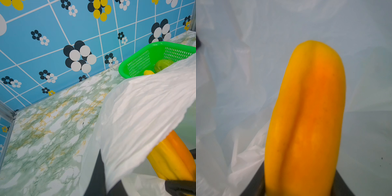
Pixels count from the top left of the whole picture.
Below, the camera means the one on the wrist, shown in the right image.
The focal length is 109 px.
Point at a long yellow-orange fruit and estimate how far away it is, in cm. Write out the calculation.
Location: (306, 118)
Edges: (272, 115), (341, 125)
Span in the image = √((341 − 272)² + (125 − 115)²) = 70 px
Real span ≈ 4.1 cm
Depth = focal length × real span / span in the image = 109 × 4.1 / 70 = 6.4 cm
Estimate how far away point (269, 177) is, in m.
0.062
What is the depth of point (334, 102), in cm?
6.3
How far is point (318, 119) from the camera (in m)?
0.060
